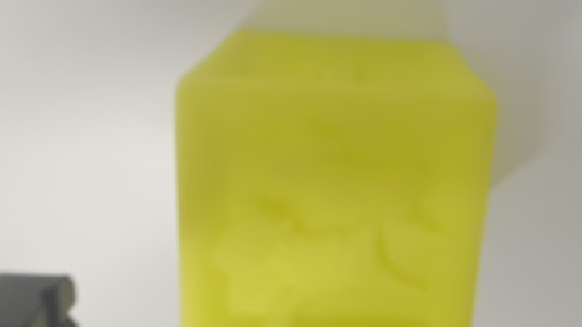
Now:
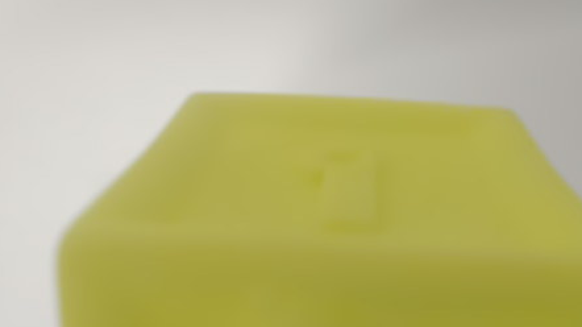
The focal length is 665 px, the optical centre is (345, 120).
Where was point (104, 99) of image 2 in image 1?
[11, 151]
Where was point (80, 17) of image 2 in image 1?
out of view
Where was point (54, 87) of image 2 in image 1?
out of view
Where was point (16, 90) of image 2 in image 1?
out of view
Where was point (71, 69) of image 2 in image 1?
out of view
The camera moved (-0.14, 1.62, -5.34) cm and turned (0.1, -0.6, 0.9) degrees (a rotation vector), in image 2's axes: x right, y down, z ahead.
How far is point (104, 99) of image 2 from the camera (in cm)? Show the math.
Same point in image 1: (11, 151)
Lens distortion: small
Corrected for the turn = (11, 151) rotated by (-0.1, 0.6, -0.9) degrees = (20, 157)
Parallax in x = 20 − 104 = -84 px
Pixels from centre = 20 − 345 = -325 px
Depth = (focal length × move right − pixels from centre × move ahead) ÷ parallax = (665 × (-0.14) − (-325) × (-5.34)) ÷ (-84) = (-93.1 − 1735.5) ÷ (-84) = -1828.6 ÷ (-84) = 21.8 cm
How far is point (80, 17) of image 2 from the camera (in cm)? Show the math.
Same point in image 1: out of view, so can't triangulate
Depth by eye ≈ 21.2 cm
